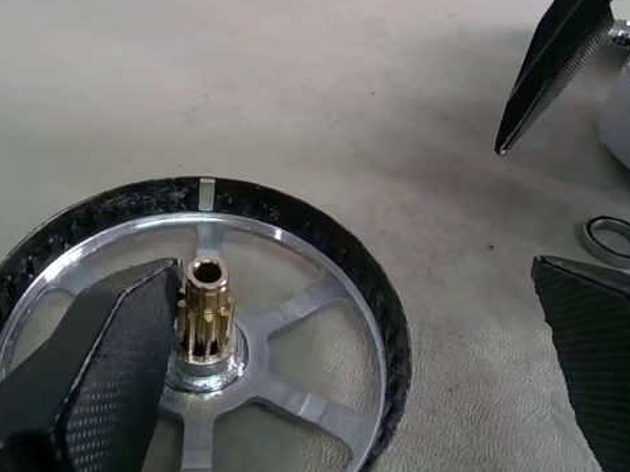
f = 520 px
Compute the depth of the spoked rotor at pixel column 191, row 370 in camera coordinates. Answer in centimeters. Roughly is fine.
I'd estimate 9 centimeters.

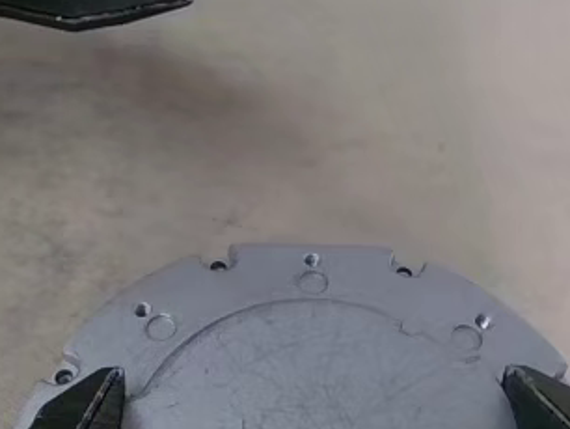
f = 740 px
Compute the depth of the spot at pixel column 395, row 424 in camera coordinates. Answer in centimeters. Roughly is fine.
I'd estimate 10 centimeters.

